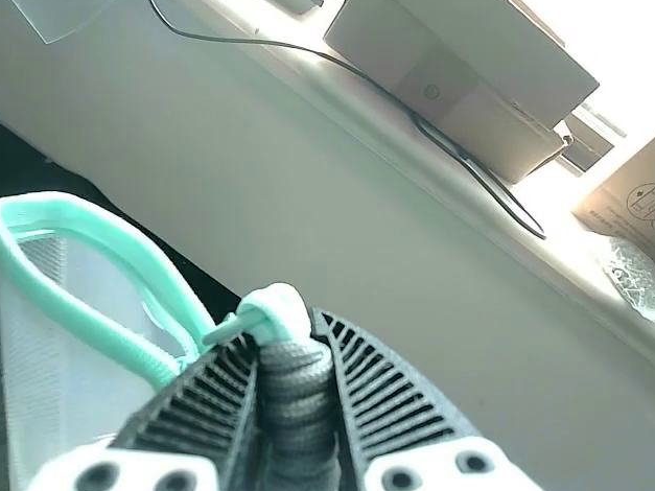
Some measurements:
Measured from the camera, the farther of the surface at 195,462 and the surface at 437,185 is the surface at 437,185.
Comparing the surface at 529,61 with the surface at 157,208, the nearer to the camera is the surface at 529,61.
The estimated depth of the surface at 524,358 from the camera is 40.7 centimeters.
